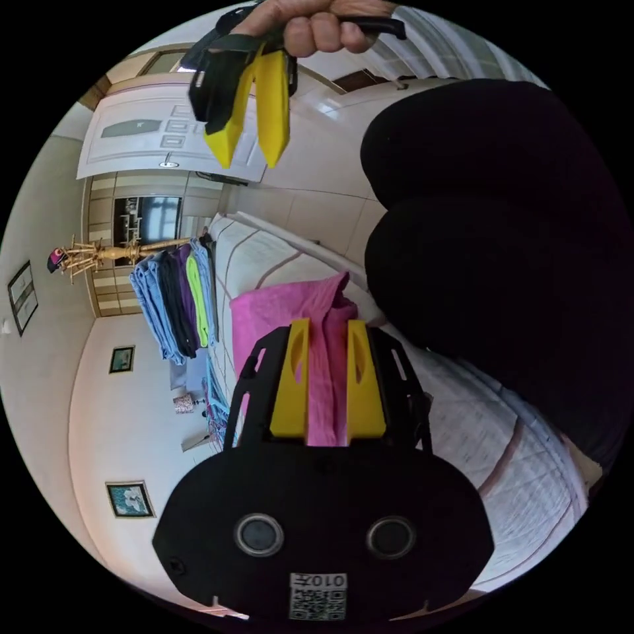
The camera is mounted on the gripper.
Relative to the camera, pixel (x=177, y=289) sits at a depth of 52.3cm.
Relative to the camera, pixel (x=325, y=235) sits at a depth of 108.6cm.
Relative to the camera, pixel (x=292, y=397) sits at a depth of 7.4cm.
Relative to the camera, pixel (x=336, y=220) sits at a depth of 100.7cm.
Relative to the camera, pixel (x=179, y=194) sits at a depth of 220.6cm.
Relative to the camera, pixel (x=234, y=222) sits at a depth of 53.9cm.
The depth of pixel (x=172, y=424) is 180.3cm.
